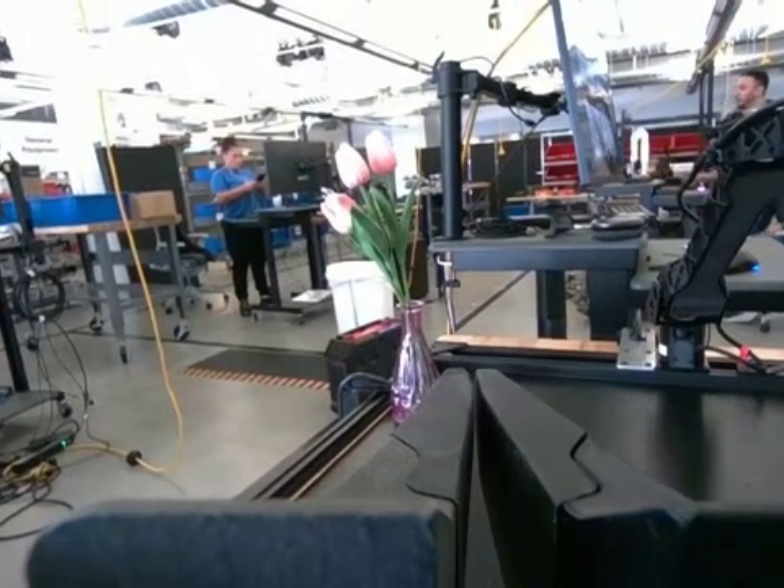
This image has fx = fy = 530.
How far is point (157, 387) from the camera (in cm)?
319.8
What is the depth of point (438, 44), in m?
4.904
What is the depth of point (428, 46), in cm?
491.3
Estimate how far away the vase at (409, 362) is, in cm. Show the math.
True size ≈ 4.7 cm
Opposite edges: (396, 361), (435, 364)
Size in pixels = √((435 − 396)² + (364 − 361)²) = 39 px
Depth = focal length × true size ÷ size in pixels = 530 × 4.7 ÷ 39 = 63.9 cm
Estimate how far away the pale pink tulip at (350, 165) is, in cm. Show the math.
True size ≈ 5.0 cm
Opposite edges: (340, 146), (360, 185)
Size in pixels = √((360 − 340)² + (185 − 146)²) = 44 px
Depth = focal length × true size ÷ size in pixels = 530 × 5.0 ÷ 44 = 60.2 cm
